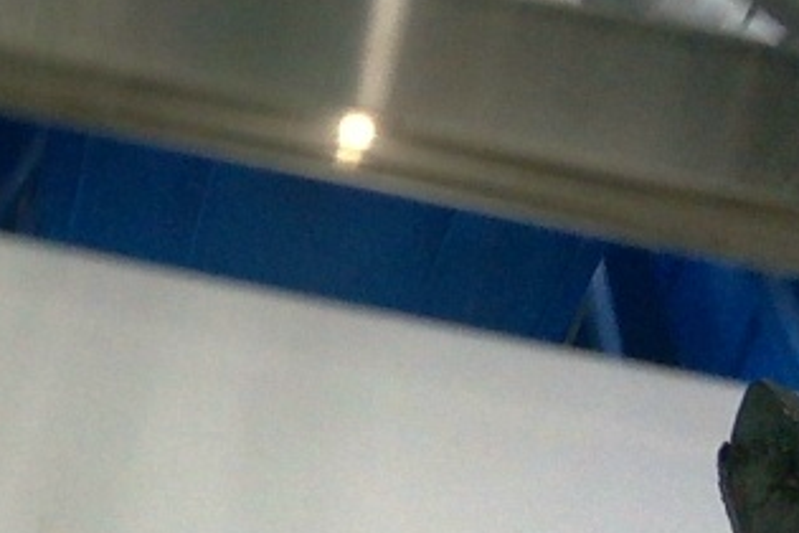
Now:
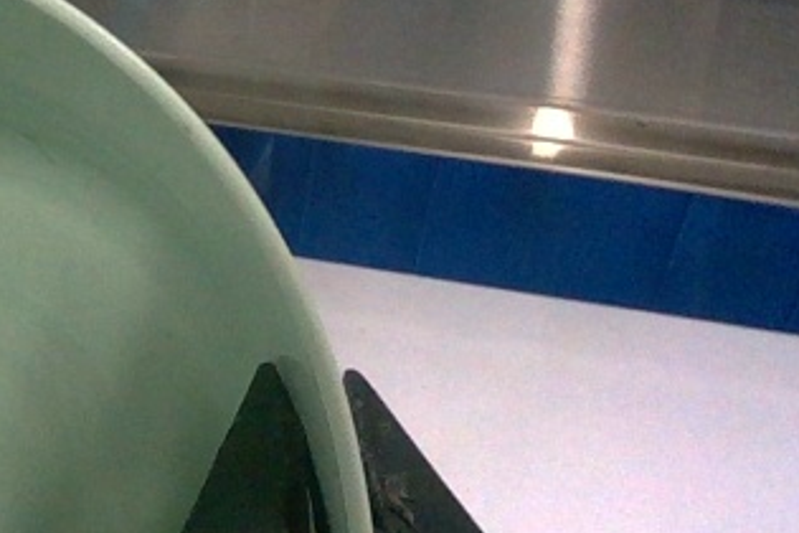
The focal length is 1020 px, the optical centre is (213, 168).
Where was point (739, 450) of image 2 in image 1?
[468, 470]
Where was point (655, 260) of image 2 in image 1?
[426, 250]
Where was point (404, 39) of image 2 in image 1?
[155, 22]
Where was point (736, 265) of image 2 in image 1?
[502, 258]
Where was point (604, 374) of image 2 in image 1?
[347, 385]
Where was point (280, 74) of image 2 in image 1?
[20, 50]
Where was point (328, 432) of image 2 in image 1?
on the gripper
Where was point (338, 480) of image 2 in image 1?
on the gripper
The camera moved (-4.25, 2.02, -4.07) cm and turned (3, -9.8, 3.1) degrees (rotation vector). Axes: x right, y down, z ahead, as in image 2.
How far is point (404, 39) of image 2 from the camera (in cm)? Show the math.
In image 1: (155, 22)
Lens distortion: small
With the camera's turn undone = (155, 22) rotated by (-3, 9.8, -3.1) degrees = (323, 74)
Disparity in x = 323 - 404 = -81 px
Pixels from centre = 323 - 213 = 110 px
Depth = (focal length * move right - pixels from centre * move ahead) / disparity = (1020 * (-4.25) - 110 * (-4.07)) / (-81) = (-4335 - (-447.7)) / (-81) = -3887.3 / (-81) = 48.0 cm
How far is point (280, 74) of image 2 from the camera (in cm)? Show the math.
In image 1: (20, 50)
Lens distortion: small
With the camera's turn undone = (20, 50) rotated by (-3, 9.8, -3.1) degrees = (193, 111)
Disparity in x = 193 - 280 = -87 px
Pixels from centre = 193 - 213 = -20 px
Depth = (focal length * move right - pixels from centre * move ahead) / disparity = (1020 * (-4.25) - (-20) * (-4.07)) / (-87) = (-4335 - 81.4) / (-87) = -4416.4 / (-87) = 50.8 cm
